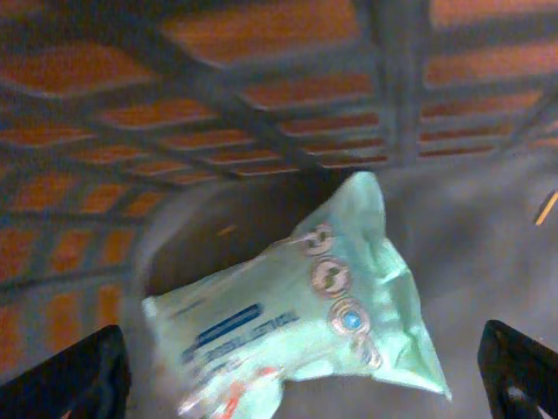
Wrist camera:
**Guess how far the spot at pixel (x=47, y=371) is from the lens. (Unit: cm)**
7.2 cm

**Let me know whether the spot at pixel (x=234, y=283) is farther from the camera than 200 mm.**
no

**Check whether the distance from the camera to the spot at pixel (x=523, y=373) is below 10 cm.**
yes

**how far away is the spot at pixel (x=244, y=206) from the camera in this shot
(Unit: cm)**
18.2 cm

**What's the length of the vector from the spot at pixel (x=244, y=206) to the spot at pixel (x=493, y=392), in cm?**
12.6 cm

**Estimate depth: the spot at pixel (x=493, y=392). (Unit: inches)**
3.4 in

